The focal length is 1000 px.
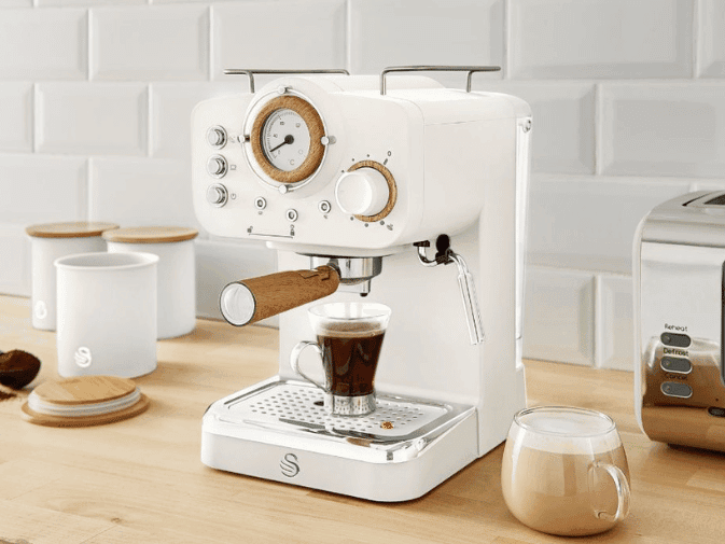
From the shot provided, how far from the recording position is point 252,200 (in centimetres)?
87

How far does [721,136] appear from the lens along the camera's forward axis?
45.5 inches

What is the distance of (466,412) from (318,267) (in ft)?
0.64

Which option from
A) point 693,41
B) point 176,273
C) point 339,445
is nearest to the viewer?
point 339,445

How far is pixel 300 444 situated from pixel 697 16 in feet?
2.23

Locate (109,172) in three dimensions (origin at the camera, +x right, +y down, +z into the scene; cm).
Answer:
(-40, -16, 157)

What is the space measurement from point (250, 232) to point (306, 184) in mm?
74

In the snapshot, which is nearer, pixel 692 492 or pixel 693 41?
pixel 692 492

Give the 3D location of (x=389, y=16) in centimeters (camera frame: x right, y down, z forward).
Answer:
(4, -34, 132)

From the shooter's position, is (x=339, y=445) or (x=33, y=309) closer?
(x=339, y=445)

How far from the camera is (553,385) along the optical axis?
3.90 ft

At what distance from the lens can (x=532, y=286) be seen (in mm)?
1296

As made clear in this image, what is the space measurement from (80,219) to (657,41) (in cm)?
93

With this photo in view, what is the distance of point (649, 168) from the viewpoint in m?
1.20

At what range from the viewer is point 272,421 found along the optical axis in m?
0.89

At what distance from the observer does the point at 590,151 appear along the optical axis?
1.23 meters

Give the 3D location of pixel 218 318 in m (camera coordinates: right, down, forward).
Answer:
(-0.22, 0.07, 1.52)

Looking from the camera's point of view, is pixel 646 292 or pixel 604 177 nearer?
pixel 646 292

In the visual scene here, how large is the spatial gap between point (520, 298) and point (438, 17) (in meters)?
0.45

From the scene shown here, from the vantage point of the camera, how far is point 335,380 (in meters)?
0.91

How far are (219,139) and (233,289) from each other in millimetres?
170

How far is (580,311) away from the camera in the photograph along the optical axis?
1268 millimetres

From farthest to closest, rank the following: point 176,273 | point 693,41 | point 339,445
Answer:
point 176,273, point 693,41, point 339,445
